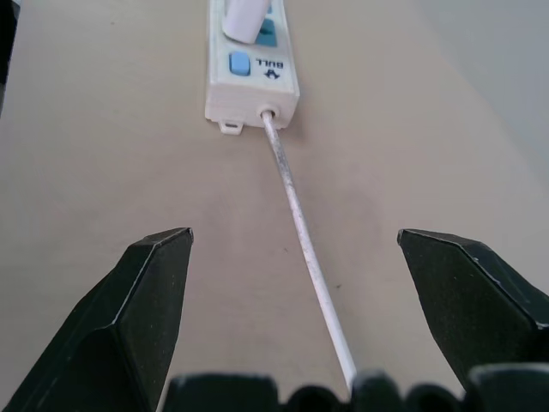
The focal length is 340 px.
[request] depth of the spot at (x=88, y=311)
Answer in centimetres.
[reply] 6 cm
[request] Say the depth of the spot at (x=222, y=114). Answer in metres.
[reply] 0.21 m
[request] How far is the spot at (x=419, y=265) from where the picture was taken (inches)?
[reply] 4 in
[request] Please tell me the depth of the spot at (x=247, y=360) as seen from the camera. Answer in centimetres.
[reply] 15 cm
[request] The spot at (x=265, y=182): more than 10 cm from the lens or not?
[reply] yes
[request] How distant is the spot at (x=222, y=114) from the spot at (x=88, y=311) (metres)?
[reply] 0.17 m
